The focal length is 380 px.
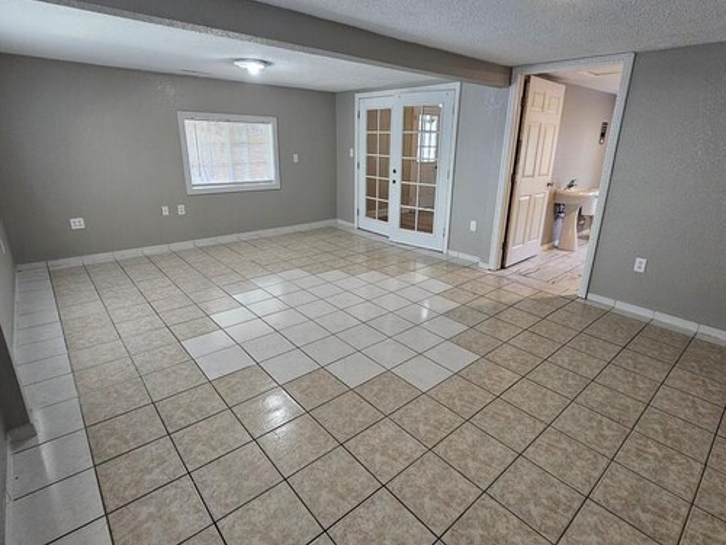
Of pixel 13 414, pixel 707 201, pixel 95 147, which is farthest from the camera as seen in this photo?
pixel 95 147

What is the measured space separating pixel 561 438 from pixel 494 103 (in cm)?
341

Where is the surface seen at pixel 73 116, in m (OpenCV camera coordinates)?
(-3.06, -1.65, 4.13)

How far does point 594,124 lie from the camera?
536 cm

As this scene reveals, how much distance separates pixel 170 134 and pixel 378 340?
380 centimetres

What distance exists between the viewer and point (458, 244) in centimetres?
477

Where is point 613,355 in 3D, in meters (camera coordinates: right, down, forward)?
(1.83, 0.60, 2.69)

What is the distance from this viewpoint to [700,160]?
2.78m

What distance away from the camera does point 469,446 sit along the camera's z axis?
1901 mm

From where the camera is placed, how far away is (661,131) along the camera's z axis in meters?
2.92

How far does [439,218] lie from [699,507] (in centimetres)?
374

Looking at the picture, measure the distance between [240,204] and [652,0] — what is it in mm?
4901

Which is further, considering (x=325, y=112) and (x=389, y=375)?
(x=325, y=112)

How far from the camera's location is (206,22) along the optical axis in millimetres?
1948

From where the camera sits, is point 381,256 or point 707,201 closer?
point 707,201

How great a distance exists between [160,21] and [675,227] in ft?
12.5

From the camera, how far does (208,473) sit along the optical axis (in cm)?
178

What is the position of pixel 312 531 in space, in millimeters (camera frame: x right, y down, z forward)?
(-191, 1012, 1519)

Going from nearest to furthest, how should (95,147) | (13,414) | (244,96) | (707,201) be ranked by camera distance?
1. (13,414)
2. (707,201)
3. (95,147)
4. (244,96)

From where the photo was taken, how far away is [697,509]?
62.0 inches

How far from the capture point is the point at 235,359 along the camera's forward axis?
2649 mm

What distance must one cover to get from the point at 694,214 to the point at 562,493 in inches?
101

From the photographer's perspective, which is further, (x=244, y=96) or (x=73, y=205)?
(x=244, y=96)
